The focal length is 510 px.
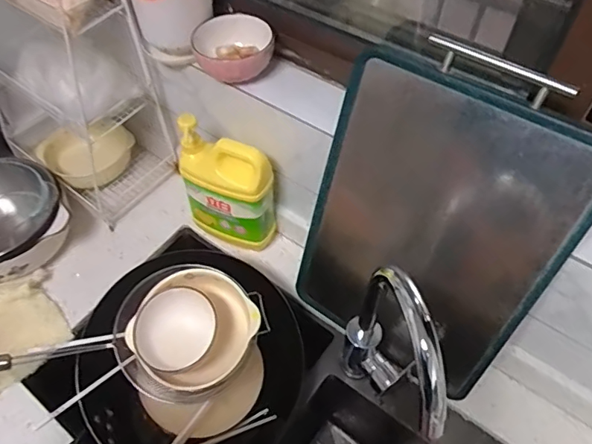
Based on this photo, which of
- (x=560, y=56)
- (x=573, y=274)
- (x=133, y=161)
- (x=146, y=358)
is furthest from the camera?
(x=133, y=161)

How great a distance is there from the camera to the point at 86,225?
3.006 feet

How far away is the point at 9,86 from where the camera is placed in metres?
0.95

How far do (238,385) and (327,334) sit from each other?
0.17m

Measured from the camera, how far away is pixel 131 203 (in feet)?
3.08

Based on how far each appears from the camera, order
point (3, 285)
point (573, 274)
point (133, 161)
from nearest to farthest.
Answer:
point (573, 274), point (3, 285), point (133, 161)

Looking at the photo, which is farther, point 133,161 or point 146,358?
point 133,161

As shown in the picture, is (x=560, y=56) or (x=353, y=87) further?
(x=353, y=87)

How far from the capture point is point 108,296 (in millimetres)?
734

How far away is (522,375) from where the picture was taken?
2.426 feet

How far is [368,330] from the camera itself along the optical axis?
68.3cm

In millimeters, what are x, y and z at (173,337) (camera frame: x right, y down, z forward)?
(-164, 155, 669)

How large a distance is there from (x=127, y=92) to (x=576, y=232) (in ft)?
2.10

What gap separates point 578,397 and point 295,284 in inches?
16.74

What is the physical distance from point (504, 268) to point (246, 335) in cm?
34.1

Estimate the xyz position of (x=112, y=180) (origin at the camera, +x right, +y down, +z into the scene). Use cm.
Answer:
(-35.3, -8.0, 95.9)

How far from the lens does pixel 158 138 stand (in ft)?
3.35

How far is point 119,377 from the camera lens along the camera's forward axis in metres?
0.72

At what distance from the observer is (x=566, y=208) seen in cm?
51.9

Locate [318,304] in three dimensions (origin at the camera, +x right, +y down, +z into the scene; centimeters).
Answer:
(3.4, 12.7, 78.9)

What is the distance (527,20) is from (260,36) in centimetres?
34.7

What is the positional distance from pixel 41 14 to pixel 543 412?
2.934ft

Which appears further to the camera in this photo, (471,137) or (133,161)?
(133,161)
